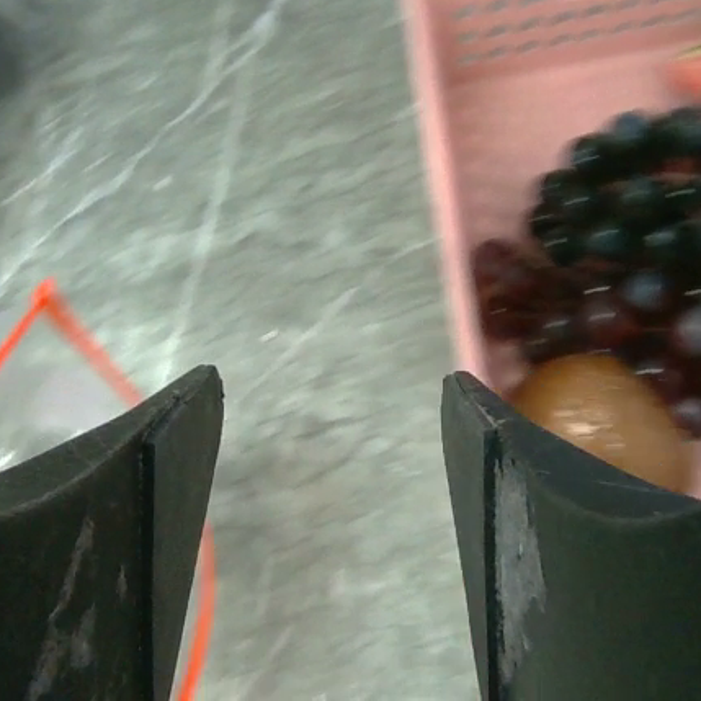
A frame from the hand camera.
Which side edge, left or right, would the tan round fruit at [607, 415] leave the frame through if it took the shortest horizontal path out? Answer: Right
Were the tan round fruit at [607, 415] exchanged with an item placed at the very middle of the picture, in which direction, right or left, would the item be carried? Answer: Right
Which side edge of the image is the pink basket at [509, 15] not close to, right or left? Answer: Left
